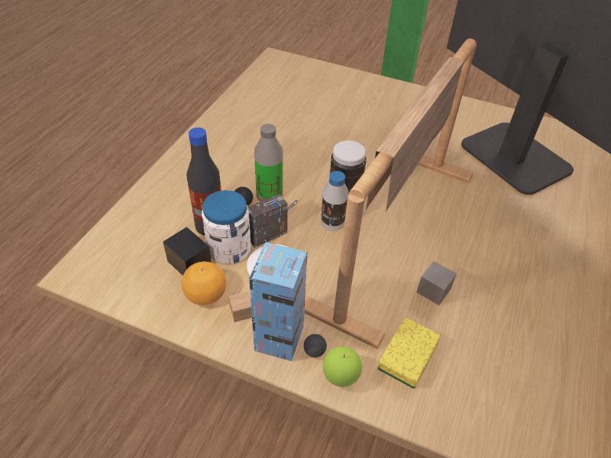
Q1. What's the camera-distance offset of the monitor at column 545, row 76 beyond the box at column 278, row 300 in cm?
A1. 31.1 cm

Q2. In terms of depth, which comes first from the camera: the bottle at column 334, row 202 or point column 115, row 200?
A2. the bottle at column 334, row 202

Q3. What is the range offset of point column 15, row 447 behind point column 510, row 145 in cm?
A3. 35.0 cm

Q4. Could you estimate how far the jar at column 227, row 227 is from the camera in cm?
A4. 95.6 cm

